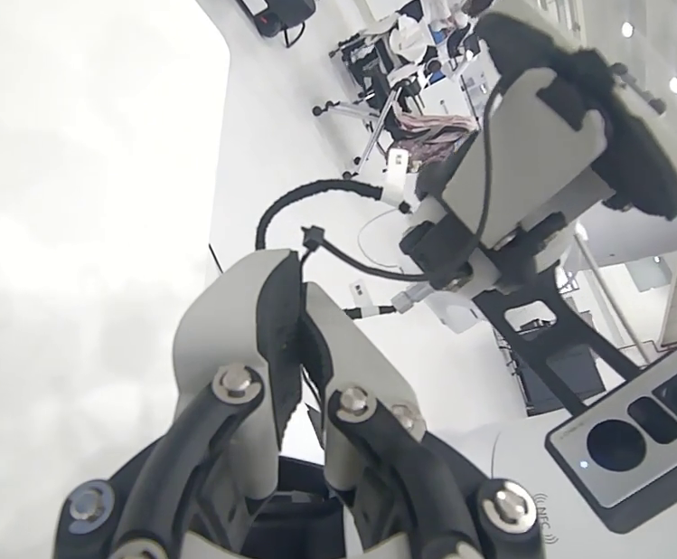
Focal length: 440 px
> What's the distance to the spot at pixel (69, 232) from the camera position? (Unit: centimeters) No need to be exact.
26
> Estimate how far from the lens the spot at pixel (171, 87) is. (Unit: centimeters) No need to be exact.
42
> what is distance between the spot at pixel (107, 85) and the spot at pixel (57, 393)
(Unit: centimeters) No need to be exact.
25
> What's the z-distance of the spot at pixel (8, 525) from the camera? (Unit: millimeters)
177
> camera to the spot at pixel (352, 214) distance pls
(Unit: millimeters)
3017
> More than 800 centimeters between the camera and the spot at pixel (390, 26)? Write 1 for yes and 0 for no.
0
